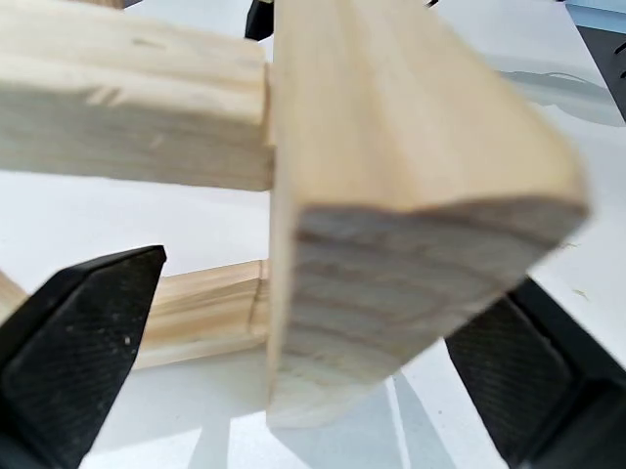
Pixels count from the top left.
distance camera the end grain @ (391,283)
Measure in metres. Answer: 0.050m
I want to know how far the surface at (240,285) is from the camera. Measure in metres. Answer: 0.139m
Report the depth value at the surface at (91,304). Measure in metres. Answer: 0.065m
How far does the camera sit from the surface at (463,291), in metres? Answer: 0.055m
